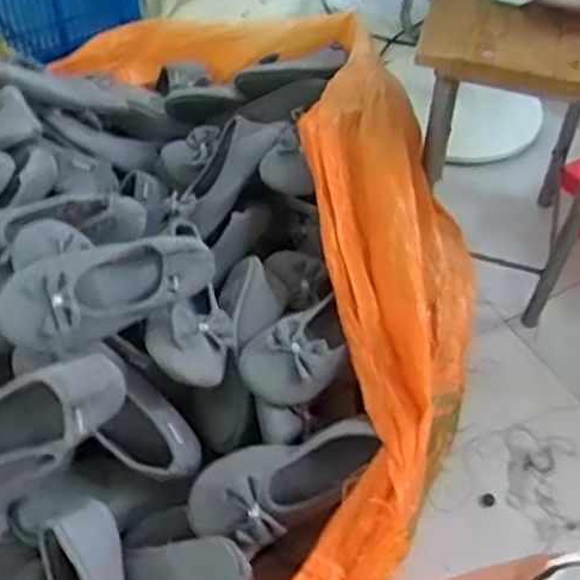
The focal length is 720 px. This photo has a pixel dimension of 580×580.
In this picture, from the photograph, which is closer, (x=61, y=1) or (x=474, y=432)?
(x=474, y=432)

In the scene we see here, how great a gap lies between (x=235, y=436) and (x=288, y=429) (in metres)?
0.071

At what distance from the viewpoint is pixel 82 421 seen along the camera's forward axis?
0.772 m

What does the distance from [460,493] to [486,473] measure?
5.5 centimetres

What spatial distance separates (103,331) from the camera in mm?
813

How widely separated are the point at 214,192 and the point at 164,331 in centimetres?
25.7

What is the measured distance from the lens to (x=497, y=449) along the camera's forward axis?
109.9 centimetres

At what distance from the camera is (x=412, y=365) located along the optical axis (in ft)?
2.664

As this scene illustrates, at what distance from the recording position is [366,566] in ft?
2.249

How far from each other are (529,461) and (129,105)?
82.9 centimetres

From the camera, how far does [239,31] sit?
132.0cm

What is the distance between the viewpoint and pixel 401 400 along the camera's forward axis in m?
0.792

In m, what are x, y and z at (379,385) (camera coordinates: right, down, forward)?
(0.098, 0.103, 0.811)

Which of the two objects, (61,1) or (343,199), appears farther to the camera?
(61,1)

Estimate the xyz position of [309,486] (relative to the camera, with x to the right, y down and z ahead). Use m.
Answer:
(0.021, 0.212, 0.814)

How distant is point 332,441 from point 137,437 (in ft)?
0.719

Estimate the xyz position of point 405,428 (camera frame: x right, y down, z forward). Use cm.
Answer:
(11.9, 14.1, 76.4)

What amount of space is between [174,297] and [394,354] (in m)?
0.258

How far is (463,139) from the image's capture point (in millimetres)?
1507

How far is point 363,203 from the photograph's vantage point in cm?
91.8

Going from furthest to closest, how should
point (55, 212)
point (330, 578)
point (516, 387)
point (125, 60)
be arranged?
1. point (125, 60)
2. point (516, 387)
3. point (55, 212)
4. point (330, 578)

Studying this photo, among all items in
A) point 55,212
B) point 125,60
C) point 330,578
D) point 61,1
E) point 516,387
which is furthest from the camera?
point 61,1

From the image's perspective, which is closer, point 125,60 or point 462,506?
point 462,506
